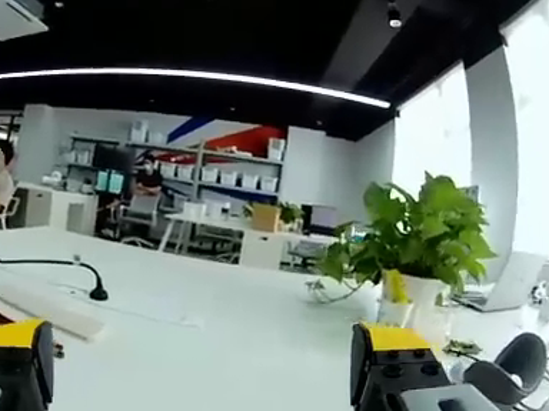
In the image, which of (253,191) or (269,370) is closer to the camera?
(269,370)

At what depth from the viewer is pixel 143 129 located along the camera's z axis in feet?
15.856

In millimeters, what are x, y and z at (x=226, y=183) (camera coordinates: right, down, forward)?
(-801, -372, 5001)

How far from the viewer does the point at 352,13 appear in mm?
2250

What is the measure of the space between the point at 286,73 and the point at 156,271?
12.176ft

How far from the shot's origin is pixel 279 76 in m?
3.957

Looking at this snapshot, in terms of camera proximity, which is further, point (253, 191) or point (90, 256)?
point (253, 191)

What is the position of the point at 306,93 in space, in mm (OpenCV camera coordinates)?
(573, -1773, 4601)

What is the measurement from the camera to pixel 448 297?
1.987 feet

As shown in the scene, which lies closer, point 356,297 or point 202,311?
point 202,311

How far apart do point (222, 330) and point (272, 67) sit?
12.655 feet

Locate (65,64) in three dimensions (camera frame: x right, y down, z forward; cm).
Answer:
(-300.8, -213.0, 331.3)

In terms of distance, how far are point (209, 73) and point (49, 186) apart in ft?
9.105

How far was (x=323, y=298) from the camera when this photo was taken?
80.7 cm

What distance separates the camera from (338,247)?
2.337ft

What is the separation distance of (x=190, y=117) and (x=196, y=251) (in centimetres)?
251.9

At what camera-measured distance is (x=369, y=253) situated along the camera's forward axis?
27.45 inches

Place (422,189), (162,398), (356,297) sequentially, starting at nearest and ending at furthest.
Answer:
(162,398) < (422,189) < (356,297)

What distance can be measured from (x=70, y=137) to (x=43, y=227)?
4.632 metres

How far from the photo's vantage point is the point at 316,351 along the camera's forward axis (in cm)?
46.7

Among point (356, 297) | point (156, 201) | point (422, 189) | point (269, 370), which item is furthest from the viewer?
point (156, 201)

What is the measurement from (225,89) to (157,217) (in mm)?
2338

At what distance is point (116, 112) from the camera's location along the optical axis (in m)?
4.758
